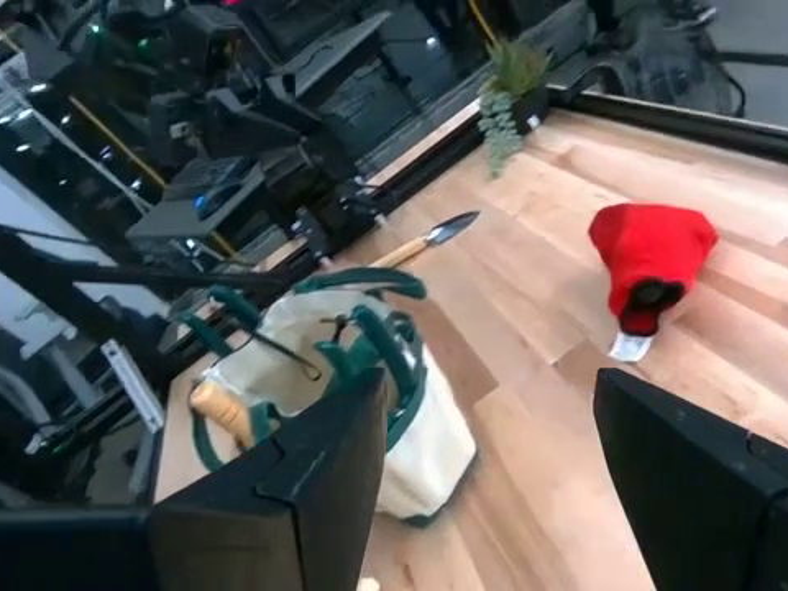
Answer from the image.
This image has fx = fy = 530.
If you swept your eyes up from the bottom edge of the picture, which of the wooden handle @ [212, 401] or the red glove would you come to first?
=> the wooden handle
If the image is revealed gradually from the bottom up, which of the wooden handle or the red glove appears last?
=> the red glove
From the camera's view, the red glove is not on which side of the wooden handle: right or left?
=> left
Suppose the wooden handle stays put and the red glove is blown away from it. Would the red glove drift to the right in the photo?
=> yes
